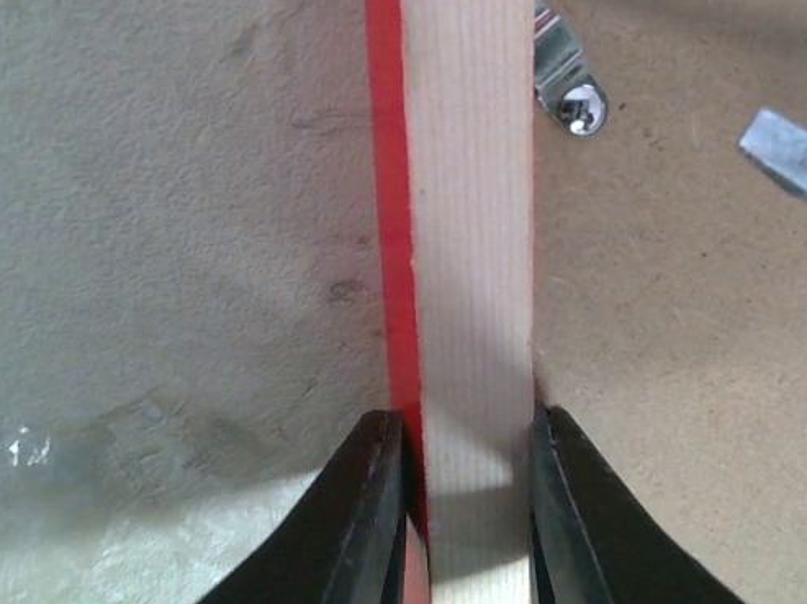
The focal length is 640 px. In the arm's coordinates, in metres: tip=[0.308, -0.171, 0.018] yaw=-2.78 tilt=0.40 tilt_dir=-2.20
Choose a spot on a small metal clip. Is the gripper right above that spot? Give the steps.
Small metal clip: pixel (567, 90)
Going straight down, the gripper lands at: (467, 446)
Error right in the picture: about 0.014 m
Error up in the picture: about 0.051 m
Picture right, in the arm's axes = (cos(yaw), sin(yaw)) = (cos(-2.78), sin(-2.78)) = (-0.935, -0.354)
Picture up, in the arm's axes = (-sin(yaw), cos(yaw)) = (0.354, -0.935)
Move = error right * picture right + error up * picture up = 0.014 * (-0.935, -0.354) + 0.051 * (0.354, -0.935) = (0.005, -0.053) m
Goal = tip + move = (0.308, -0.171) + (0.005, -0.053) = (0.313, -0.224) m
Length of the move = sqrt(0.005^2 + (-0.053)^2) = 0.053 m
Lined up (within 0.02 m)? 0.053 >= 0.02, so no
